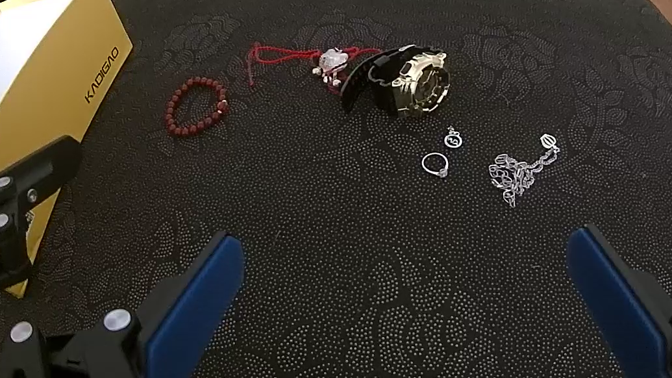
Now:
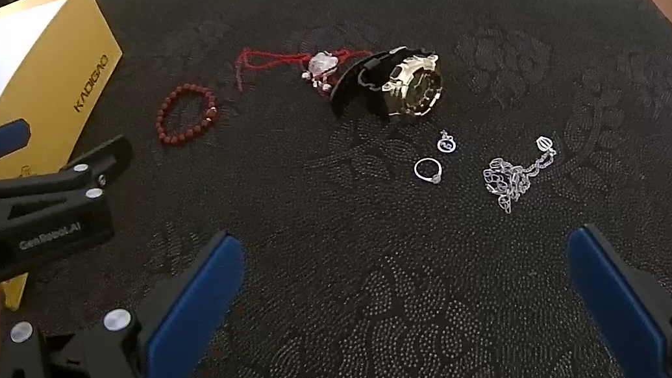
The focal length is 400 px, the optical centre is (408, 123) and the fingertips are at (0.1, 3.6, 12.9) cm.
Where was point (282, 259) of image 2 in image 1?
[290, 249]
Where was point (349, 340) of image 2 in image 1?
[356, 328]
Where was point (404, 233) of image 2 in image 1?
[411, 225]
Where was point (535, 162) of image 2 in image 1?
[539, 158]
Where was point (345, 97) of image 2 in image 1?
[353, 92]
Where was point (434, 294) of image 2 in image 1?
[440, 284]
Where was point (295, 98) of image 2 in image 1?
[305, 93]
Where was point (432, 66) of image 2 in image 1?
[441, 64]
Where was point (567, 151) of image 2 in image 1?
[571, 148]
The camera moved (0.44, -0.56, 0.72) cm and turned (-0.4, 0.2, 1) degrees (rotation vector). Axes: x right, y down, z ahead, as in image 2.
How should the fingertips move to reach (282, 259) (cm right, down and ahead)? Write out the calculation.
Match in image 1: (290, 249)
Lens distortion: too large to triangulate
Depth by eye ≈ 24.1 cm
Right of the camera ≈ -8.2 cm
Down from the camera ≈ 8.9 cm
From the fingertips = (right, down, depth) − fingertips = (-8.2, 8.9, 24.1) − (0.1, 3.6, 12.9) = (-8.3, 5.3, 11.2) cm
Is that point where the fingertips would close? no
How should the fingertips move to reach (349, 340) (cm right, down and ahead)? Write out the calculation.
Match in image 1: (356, 328)
Lens distortion: too large to triangulate
Depth by eye ≈ 21.0 cm
Right of the camera ≈ -3.5 cm
Down from the camera ≈ 12.9 cm
From the fingertips = (right, down, depth) − fingertips = (-3.5, 12.9, 21.0) − (0.1, 3.6, 12.9) = (-3.6, 9.3, 8.1) cm
Is that point where the fingertips would close? no
